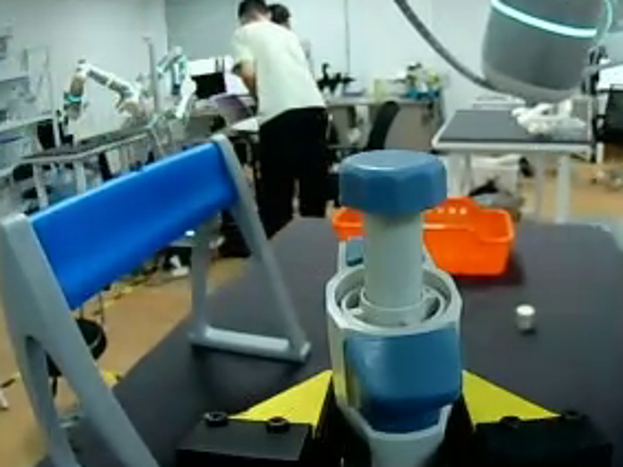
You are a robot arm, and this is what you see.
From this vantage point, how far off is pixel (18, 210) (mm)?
4025 millimeters
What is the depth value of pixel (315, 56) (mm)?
5578 millimeters
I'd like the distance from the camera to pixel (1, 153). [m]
3.808 meters
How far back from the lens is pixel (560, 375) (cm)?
46.0 centimeters
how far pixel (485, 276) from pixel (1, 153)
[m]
4.635 meters
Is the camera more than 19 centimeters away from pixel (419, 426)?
No
